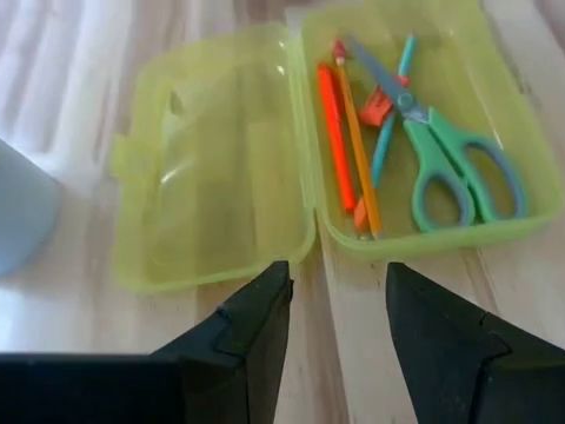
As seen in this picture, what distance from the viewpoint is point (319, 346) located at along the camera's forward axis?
0.746 feet

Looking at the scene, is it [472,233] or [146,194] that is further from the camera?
[146,194]

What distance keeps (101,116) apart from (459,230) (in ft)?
1.049

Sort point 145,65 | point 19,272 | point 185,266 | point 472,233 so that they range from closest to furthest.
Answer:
1. point 472,233
2. point 185,266
3. point 19,272
4. point 145,65

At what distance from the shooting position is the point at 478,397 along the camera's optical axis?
59 mm

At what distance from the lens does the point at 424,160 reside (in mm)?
253

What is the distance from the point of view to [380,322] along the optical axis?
22.7cm

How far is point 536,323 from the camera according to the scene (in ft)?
0.682

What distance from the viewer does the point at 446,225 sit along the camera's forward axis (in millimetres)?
244

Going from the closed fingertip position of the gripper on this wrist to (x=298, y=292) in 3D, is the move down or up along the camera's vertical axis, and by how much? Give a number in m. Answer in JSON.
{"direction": "down", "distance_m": 0.032}

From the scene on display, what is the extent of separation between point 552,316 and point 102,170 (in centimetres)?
34.2

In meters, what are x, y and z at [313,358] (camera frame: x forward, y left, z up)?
(0.225, -0.019, -0.087)

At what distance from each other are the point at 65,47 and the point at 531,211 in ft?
1.531

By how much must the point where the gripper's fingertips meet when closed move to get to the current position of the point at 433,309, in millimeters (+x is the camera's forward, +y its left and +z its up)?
(-34, -12, 1)

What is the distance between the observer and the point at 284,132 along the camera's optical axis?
12.14 inches

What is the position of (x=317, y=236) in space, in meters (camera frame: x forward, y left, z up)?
(0.261, -0.024, -0.017)

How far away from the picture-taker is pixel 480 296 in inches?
8.70

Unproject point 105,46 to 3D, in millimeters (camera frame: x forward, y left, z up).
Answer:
(409, 183, 172)

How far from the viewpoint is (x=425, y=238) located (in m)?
0.223

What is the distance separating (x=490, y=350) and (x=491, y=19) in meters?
0.362

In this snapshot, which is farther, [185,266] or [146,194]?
[146,194]

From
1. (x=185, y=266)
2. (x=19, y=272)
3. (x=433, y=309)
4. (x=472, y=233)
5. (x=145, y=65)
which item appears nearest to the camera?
(x=433, y=309)

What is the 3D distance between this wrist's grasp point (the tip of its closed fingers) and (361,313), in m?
0.134

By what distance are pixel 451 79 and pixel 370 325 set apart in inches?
8.04

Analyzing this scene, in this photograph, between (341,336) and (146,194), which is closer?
(341,336)

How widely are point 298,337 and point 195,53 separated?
0.931ft

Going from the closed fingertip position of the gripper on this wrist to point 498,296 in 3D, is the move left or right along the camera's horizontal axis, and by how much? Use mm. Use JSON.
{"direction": "right", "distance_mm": 112}
